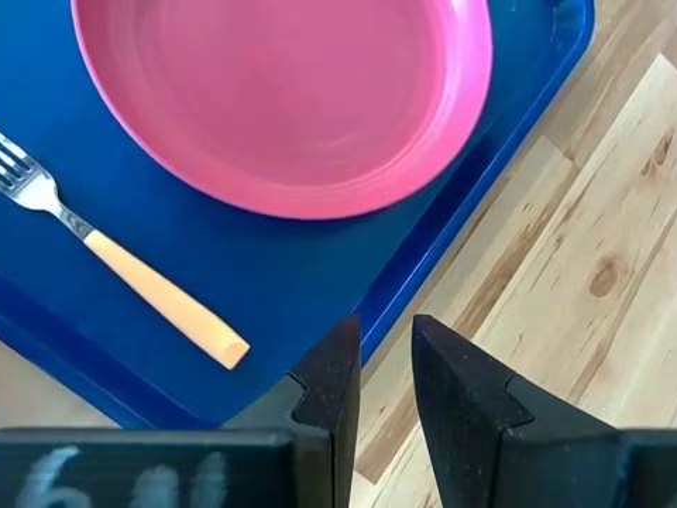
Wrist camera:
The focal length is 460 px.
<question>Could you estimate how far the fork @ x=92, y=242 is from the camera? Use cm.</question>
<answer>25.8 cm</answer>
<question>Depth estimate for the point at x=580, y=59, please. Use cm.</question>
<answer>36.9 cm</answer>
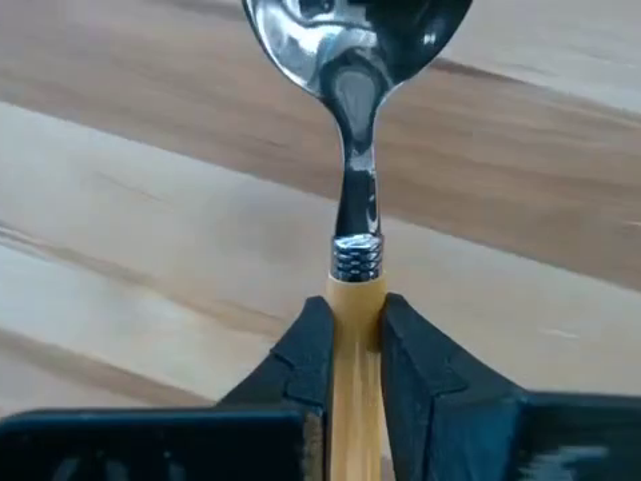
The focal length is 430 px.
<question>Could you estimate how far the point at x=54, y=217 is from the camera? Use cm.</question>
<answer>14.6 cm</answer>
<question>Depth estimate for the spoon @ x=355, y=80, please. Use cm.</question>
<answer>8.6 cm</answer>
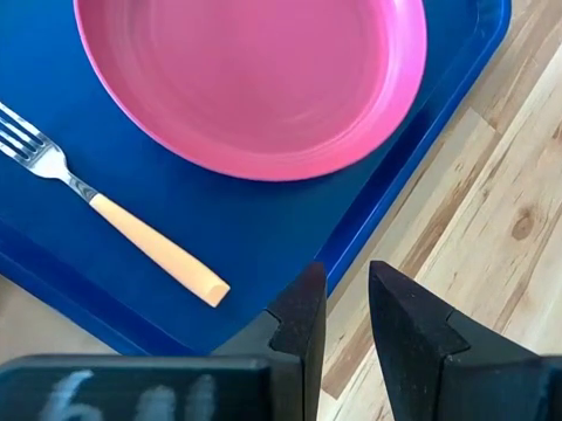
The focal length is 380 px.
<question>Could you estimate how far the fork @ x=91, y=200 is from the camera? Use cm.</question>
<answer>26.7 cm</answer>
<question>Depth estimate for the point at x=120, y=261, please. Use cm.</question>
<answer>27.3 cm</answer>
